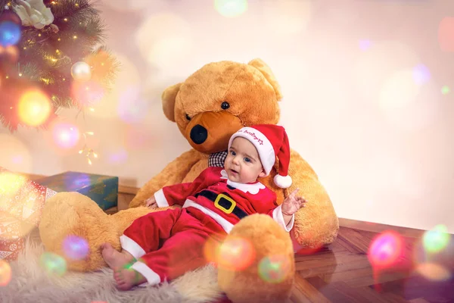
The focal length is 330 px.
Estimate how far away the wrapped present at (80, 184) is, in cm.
139.0
